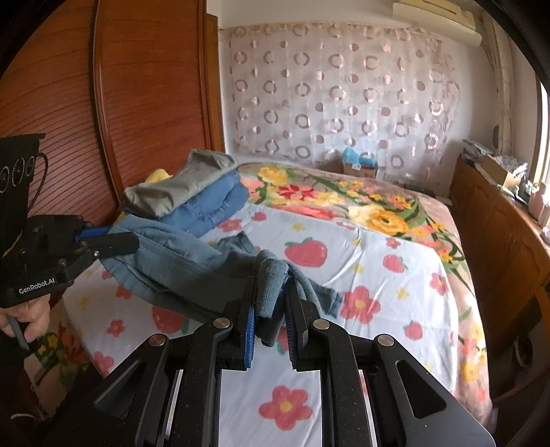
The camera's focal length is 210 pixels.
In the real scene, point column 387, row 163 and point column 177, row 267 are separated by 2045 millimetres, point to point.
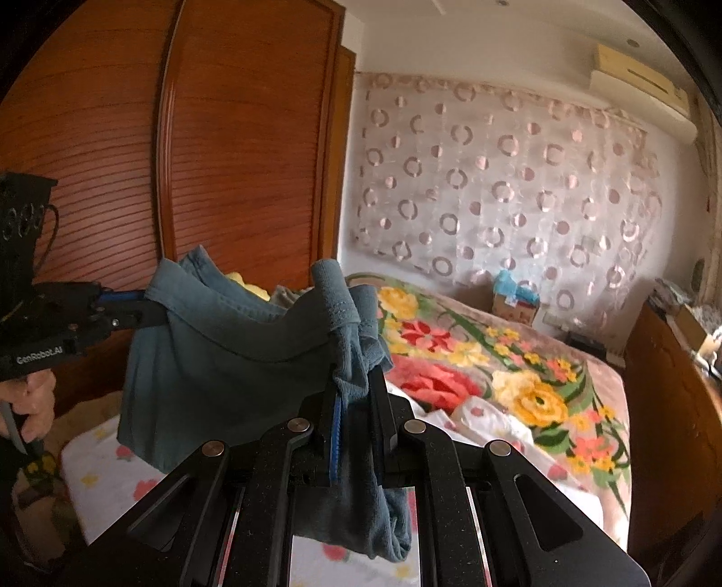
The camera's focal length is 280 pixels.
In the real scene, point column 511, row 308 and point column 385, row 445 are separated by 1717 millimetres, point to point.
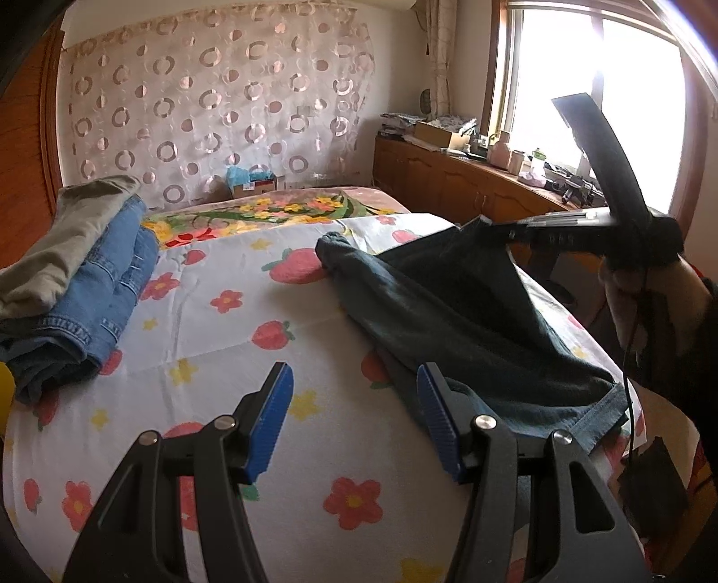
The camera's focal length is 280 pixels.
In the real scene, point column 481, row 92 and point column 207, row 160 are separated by 1951 millimetres, point to point.
